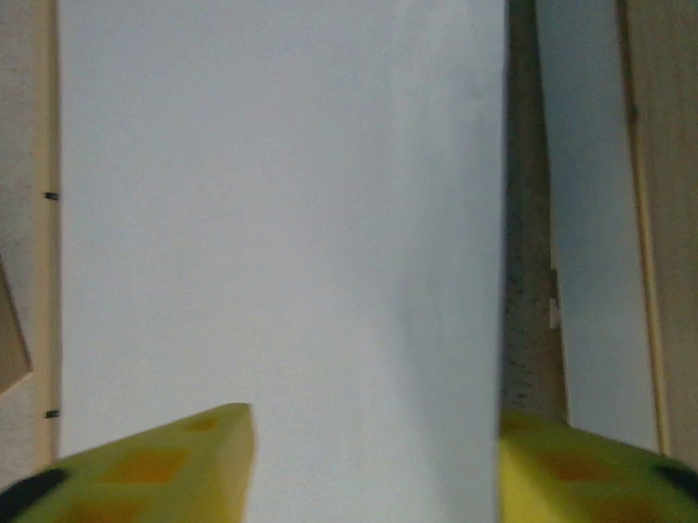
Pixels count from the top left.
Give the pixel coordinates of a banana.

There isn't a banana in this view.

